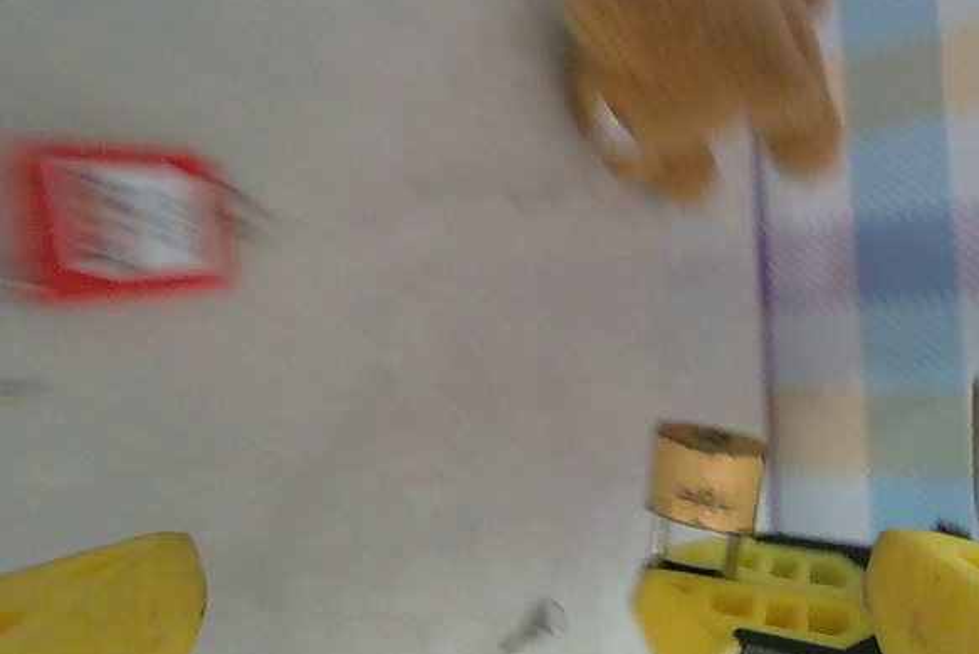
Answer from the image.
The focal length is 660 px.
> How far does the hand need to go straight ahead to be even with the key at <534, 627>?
0.160m
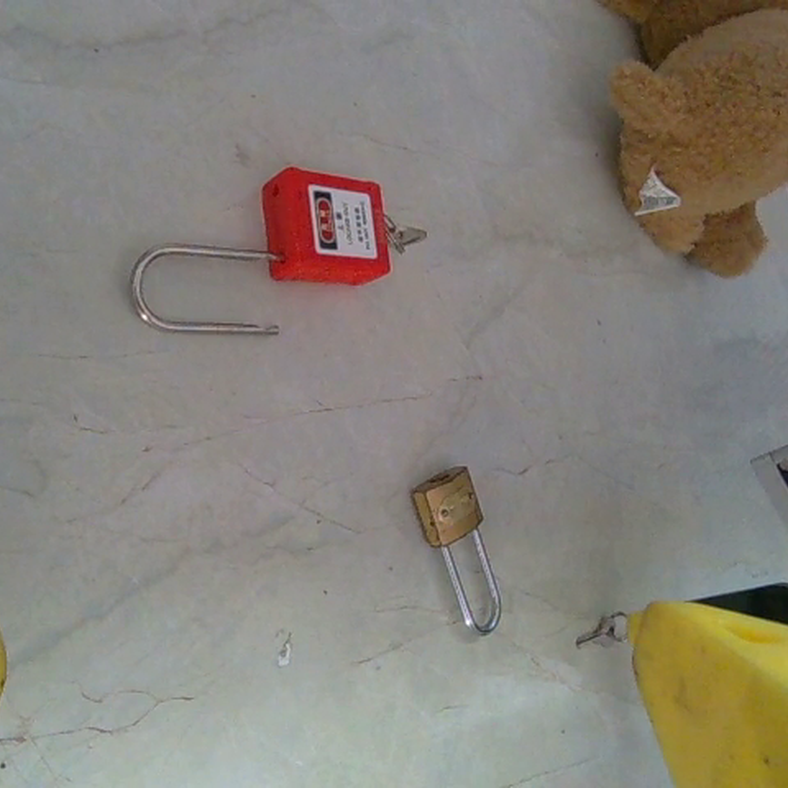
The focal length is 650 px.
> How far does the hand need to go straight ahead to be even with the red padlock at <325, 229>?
0.178m
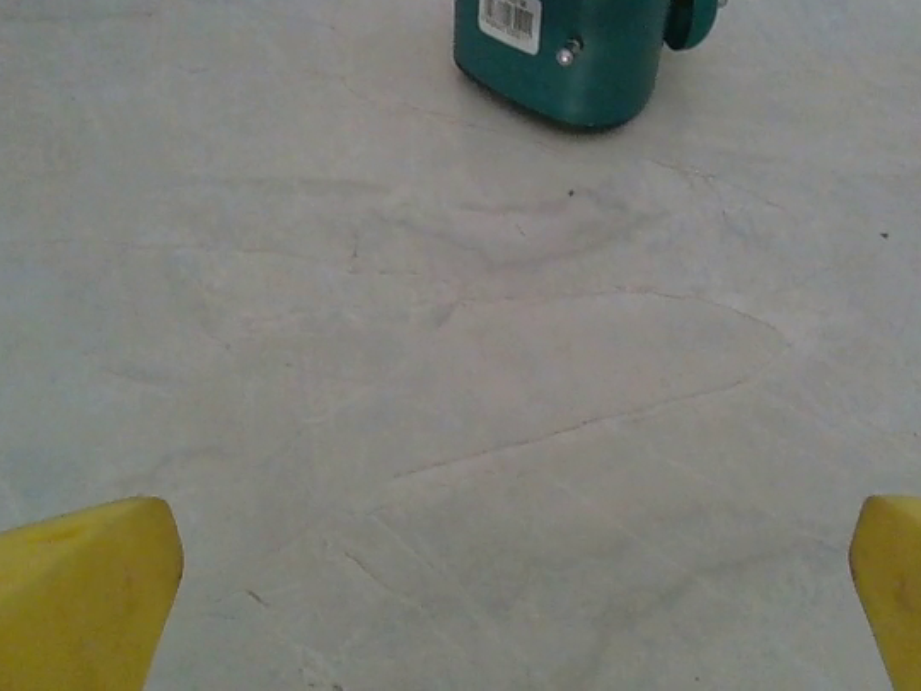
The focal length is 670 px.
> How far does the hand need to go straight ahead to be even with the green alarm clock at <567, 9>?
0.178m
